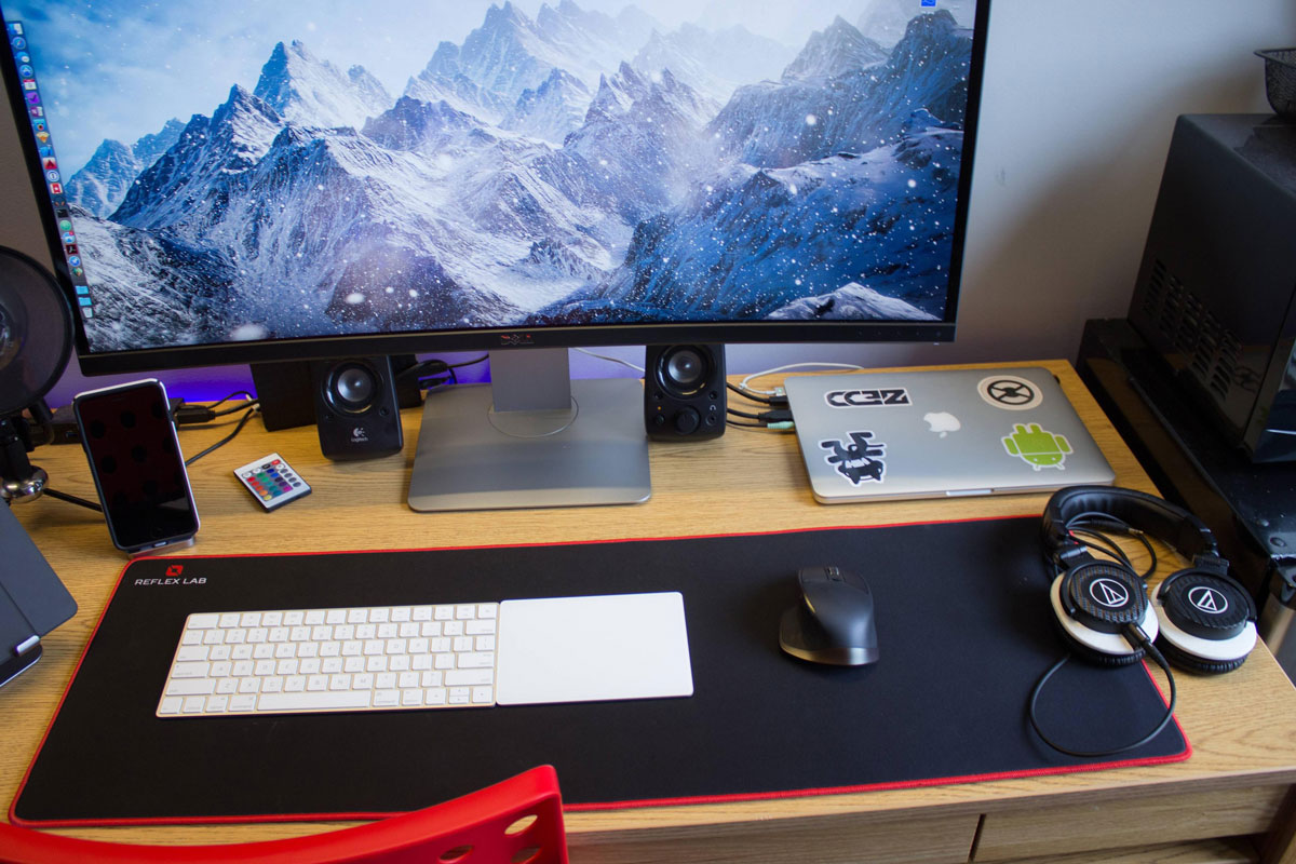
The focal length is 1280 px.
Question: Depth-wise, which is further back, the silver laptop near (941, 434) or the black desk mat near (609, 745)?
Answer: The silver laptop is the farther one.

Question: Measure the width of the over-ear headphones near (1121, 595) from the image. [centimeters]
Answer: Looks like 15.4 centimeters.

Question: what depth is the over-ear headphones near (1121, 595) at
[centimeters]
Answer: The over-ear headphones near (1121, 595) sits about 111.7 centimeters away.

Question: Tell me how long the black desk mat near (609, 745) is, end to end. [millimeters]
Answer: 921 millimeters, roughly.

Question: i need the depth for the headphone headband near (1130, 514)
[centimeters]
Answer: The headphone headband near (1130, 514) sits about 124.9 centimeters away.

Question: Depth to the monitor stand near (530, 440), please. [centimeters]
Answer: I'd estimate 136.6 centimeters.

